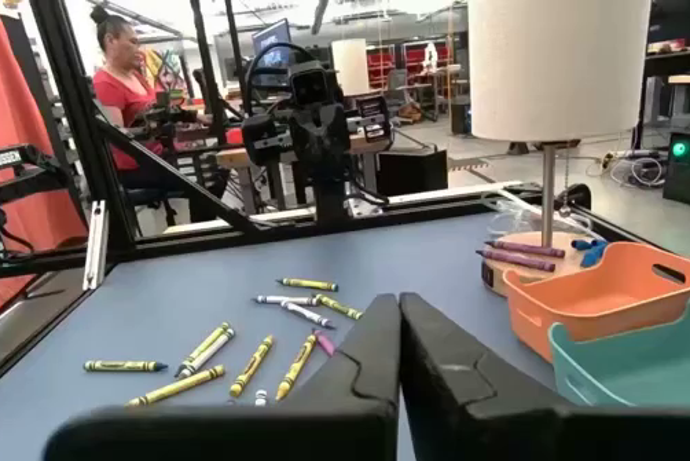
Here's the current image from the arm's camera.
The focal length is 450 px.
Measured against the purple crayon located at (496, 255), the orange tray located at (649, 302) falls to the right in the image.
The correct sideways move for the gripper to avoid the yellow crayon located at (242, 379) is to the right.
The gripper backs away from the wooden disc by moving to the left.
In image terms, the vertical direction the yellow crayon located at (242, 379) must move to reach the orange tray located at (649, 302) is up.
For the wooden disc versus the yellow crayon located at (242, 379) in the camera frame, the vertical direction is up.
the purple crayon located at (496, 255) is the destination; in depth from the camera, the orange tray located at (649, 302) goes farther
